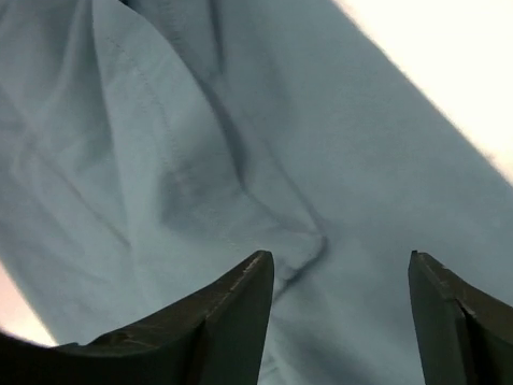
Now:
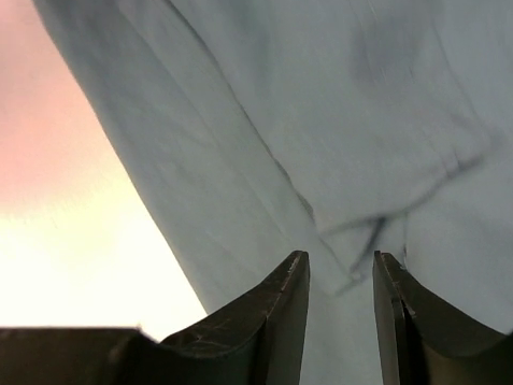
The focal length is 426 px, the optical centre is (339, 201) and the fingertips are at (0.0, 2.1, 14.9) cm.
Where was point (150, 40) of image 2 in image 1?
[40, 198]
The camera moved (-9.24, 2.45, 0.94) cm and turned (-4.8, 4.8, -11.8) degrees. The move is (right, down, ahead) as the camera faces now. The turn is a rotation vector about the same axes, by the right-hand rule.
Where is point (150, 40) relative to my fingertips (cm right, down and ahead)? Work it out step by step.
Same point in image 1: (40, 198)
Lens distortion: small
Without the rotation = (40, 198) rotated by (4.8, -4.8, 11.8) degrees = (-9, 91)
Parallax in x = -9 - 150 = -159 px
Pixels from centre = -9 - 339 = -348 px
Depth = (focal length × move right - pixels from centre × move ahead) / parallax = (426 × (-9.24) - (-348) × 0.94) / (-159) = (-3936.24 - (-327.12)) / (-159) = -3609.12 / (-159) = 22.7 cm
Right of the camera ≈ -10.2 cm
Down from the camera ≈ -8.7 cm
From the fingertips = (right, down, depth) - fingertips = (-10.2, -8.7, 22.7) - (0.0, 2.1, 14.9) = (-10.2, -10.8, 7.8) cm
Between the fingers? no
